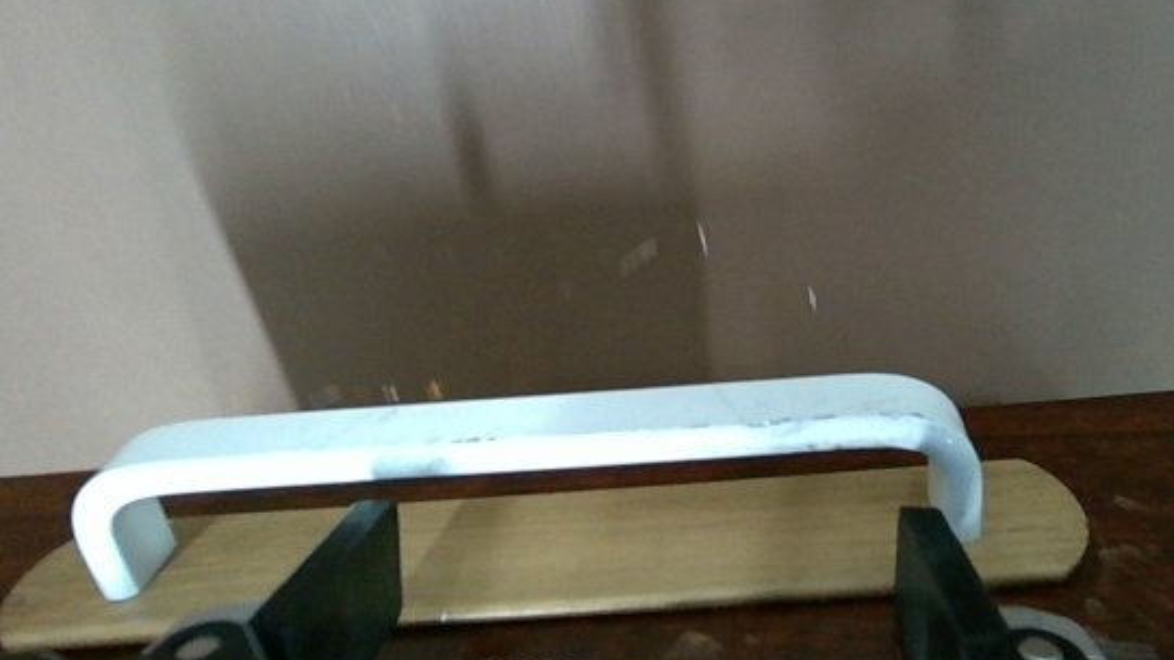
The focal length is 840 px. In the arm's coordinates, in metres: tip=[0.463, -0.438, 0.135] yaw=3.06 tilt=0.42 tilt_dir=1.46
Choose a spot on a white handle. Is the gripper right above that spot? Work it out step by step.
White handle: at (840, 411)
Going straight down, the gripper lands at: (673, 186)
Gap right in the picture ≈ 0.038 m
Gap up in the picture ≈ 0.018 m (measured parallel to the ground, though from here the point appears below the landing spot)
Picture right, in the arm's axes = (cos(yaw), sin(yaw)) = (cos(3.06), sin(3.06)) = (-0.997, 0.082)
Picture up, in the arm's axes = (-sin(yaw), cos(yaw)) = (-0.082, -0.997)
Move = gap right × picture right + gap up × picture up = 0.038 × (-0.997, 0.082) + 0.018 × (-0.082, -0.997) = (-0.039, -0.015) m
Goal = tip + move = (0.463, -0.438) + (-0.039, -0.015) = (0.424, -0.453) m
Length of the move = √((-0.039)² + (-0.015)²) = 0.042 m
Lined up (within 0.02 m)? 0.042 ≥ 0.02, so no
